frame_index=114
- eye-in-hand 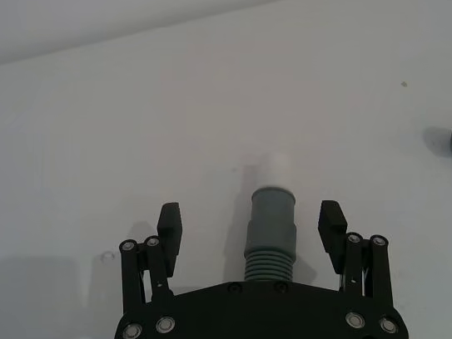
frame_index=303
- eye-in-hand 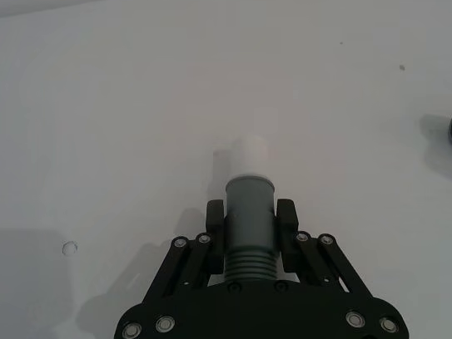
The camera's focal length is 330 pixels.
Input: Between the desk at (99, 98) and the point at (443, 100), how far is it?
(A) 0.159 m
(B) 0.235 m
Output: B
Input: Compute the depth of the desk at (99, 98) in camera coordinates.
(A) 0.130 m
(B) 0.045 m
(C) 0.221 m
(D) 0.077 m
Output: C
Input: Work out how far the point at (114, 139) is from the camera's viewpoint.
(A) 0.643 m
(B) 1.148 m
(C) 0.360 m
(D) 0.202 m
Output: D
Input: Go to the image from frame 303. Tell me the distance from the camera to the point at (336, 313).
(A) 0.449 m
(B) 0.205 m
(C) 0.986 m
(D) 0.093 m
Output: D
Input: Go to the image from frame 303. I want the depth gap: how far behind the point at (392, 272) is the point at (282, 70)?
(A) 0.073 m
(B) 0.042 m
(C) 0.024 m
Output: A
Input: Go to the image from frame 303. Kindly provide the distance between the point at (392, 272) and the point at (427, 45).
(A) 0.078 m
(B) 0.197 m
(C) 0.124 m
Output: B
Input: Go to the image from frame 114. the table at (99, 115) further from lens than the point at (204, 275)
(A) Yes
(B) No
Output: A
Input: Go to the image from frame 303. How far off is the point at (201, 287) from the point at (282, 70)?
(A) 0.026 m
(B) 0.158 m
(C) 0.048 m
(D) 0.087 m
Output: B
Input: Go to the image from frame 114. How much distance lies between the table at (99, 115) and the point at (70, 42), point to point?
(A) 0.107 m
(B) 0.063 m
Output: A
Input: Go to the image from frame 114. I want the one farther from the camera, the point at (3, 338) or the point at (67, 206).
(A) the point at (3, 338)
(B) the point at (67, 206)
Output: B
